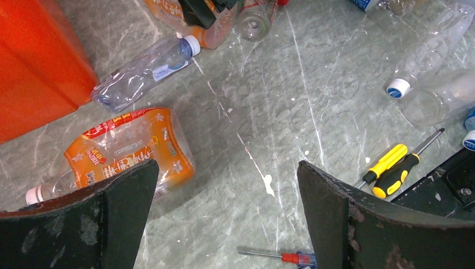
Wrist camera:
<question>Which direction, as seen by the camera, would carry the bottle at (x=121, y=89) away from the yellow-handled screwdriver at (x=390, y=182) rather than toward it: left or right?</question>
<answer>Left</answer>
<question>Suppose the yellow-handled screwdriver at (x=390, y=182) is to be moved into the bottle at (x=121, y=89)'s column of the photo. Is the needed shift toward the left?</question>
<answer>Yes</answer>
